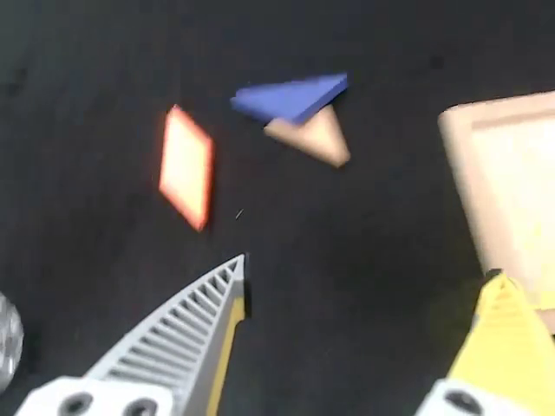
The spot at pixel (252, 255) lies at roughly 20.7 centimeters from the camera.
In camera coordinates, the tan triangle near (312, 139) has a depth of 21.8 centimeters.
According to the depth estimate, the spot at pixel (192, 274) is 20.8 centimeters from the camera.
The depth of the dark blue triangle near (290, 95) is 22.6 centimeters.
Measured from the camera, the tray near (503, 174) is 20.1 centimeters away.
